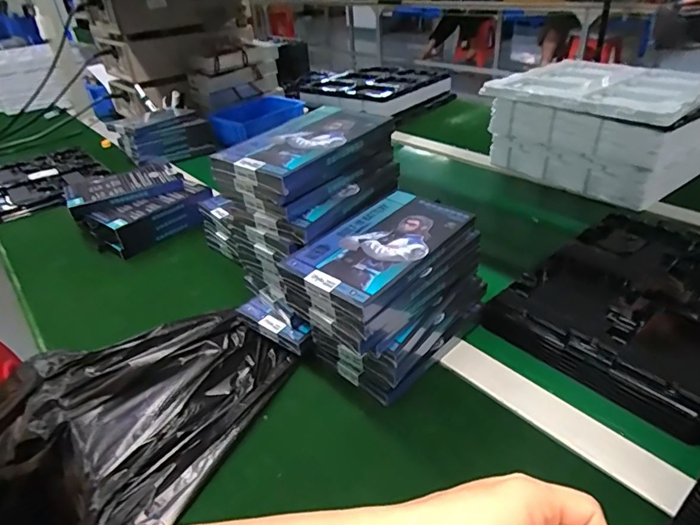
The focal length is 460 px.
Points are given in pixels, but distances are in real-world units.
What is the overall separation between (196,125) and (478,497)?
932 mm

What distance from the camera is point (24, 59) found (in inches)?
54.89

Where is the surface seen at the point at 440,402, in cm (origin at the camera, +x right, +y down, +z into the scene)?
(8.4, 13.1, 42.9)

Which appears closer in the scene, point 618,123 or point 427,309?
point 427,309

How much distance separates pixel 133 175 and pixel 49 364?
1.269ft

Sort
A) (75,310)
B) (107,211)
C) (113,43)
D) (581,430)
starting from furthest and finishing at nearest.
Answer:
1. (113,43)
2. (107,211)
3. (75,310)
4. (581,430)

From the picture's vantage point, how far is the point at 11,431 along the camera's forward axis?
0.53 metres

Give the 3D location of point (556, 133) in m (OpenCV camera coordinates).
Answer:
(0.329, -0.206, 0.736)

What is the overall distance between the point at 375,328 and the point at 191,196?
0.47 m

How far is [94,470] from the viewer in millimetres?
388

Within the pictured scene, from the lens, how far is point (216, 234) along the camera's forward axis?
654mm

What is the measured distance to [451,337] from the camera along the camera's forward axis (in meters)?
0.47

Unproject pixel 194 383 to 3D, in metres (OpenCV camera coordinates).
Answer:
(-0.152, 0.118, 0.452)

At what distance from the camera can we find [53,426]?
17.71 inches

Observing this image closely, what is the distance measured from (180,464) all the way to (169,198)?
463 mm

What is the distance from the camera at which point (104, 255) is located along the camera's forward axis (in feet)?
2.31

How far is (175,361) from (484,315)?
32.9 centimetres

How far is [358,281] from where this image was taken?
364 mm

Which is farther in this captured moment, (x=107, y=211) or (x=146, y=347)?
(x=107, y=211)

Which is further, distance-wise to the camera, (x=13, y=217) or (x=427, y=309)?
(x=13, y=217)

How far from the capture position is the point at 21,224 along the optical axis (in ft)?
2.72

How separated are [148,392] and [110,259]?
323 millimetres

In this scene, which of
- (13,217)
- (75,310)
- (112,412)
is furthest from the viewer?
(13,217)
